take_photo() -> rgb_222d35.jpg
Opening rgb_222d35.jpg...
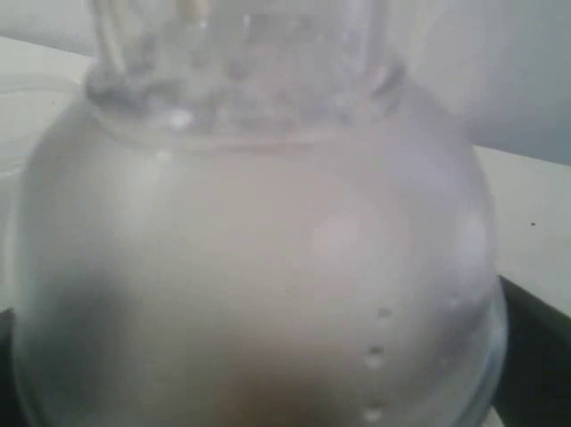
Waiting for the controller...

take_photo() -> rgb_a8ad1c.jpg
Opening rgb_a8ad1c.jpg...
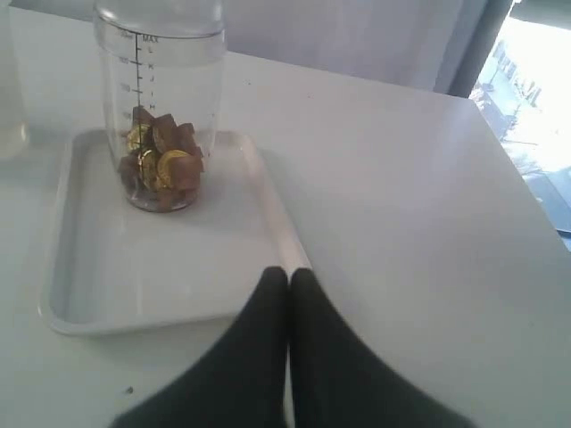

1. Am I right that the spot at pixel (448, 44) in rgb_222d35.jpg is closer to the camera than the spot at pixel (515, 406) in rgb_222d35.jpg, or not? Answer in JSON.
{"result": false}
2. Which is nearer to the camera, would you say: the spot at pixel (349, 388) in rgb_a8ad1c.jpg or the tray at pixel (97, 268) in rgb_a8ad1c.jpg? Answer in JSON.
{"result": "spot at pixel (349, 388) in rgb_a8ad1c.jpg"}
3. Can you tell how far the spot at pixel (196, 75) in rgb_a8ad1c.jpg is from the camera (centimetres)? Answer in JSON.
{"result_cm": 30.1}
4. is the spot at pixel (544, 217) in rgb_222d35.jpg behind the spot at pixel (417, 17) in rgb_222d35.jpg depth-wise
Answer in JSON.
{"result": false}
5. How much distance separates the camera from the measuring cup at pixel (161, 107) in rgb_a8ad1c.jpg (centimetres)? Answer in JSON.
{"result_cm": 30.8}
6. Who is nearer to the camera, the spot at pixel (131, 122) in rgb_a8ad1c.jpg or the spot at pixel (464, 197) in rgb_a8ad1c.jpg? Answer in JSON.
{"result": "spot at pixel (131, 122) in rgb_a8ad1c.jpg"}
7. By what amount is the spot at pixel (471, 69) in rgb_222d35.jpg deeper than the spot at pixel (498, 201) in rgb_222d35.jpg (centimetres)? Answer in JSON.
{"result_cm": 8.8}
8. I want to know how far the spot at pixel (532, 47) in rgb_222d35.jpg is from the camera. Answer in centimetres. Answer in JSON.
{"result_cm": 43.3}
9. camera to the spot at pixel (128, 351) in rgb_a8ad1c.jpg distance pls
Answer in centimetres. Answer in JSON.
{"result_cm": 27.4}
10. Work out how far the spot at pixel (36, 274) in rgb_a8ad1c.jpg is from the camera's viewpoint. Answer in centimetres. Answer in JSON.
{"result_cm": 31.4}
